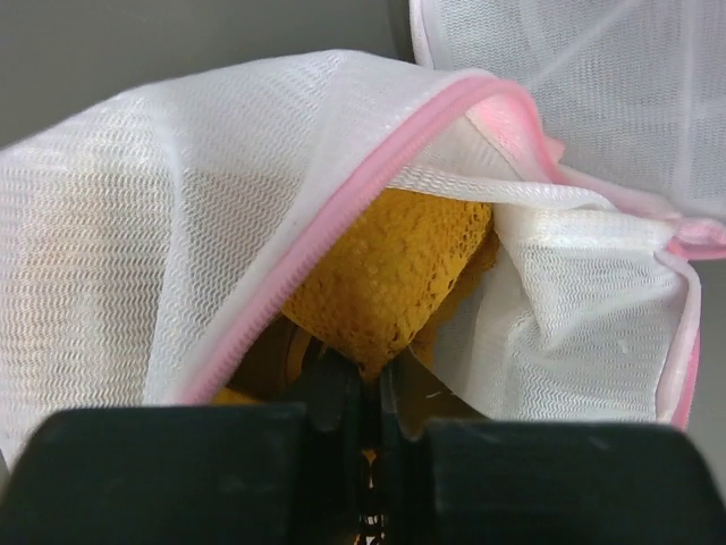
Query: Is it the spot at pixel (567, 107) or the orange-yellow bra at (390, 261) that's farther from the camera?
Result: The spot at pixel (567, 107)
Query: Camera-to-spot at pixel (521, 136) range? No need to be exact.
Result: 108 millimeters
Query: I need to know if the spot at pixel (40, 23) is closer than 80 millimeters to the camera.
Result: No
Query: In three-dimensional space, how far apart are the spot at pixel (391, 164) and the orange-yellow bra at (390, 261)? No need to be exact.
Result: 29 millimeters
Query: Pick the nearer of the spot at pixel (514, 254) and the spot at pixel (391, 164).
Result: The spot at pixel (391, 164)
